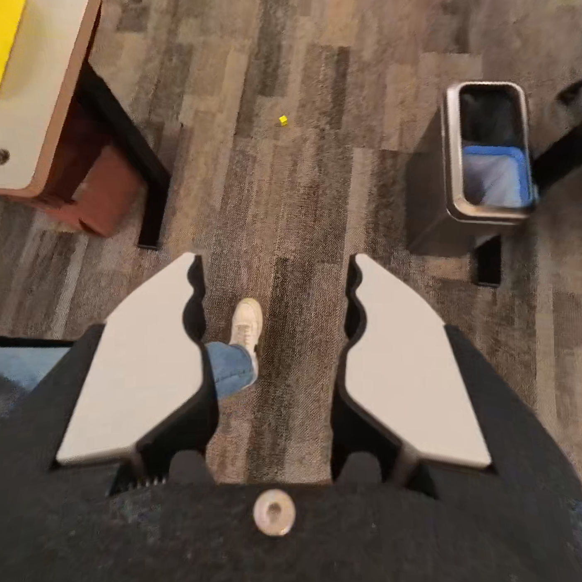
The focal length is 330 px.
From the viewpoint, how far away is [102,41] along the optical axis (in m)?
1.479

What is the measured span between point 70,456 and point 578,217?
5.515ft

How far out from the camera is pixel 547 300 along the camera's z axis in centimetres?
122.8

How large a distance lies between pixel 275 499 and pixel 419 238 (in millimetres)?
1198

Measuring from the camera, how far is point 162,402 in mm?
69

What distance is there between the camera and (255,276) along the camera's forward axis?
1260 mm

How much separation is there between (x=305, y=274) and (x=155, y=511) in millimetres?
1216

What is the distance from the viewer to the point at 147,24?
1.493m

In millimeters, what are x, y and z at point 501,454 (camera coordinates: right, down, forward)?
(38, 30, 64)

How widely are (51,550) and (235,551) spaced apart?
0.083 ft

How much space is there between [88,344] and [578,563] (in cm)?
10.0

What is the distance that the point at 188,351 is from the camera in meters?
0.081

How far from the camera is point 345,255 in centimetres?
127.1

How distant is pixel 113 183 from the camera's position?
3.795 ft

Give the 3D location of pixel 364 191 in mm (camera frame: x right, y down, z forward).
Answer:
(287, -402, 1321)

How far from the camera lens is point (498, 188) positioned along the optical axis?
92.4 cm

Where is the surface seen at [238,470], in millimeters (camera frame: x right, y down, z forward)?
(-181, 598, 1133)
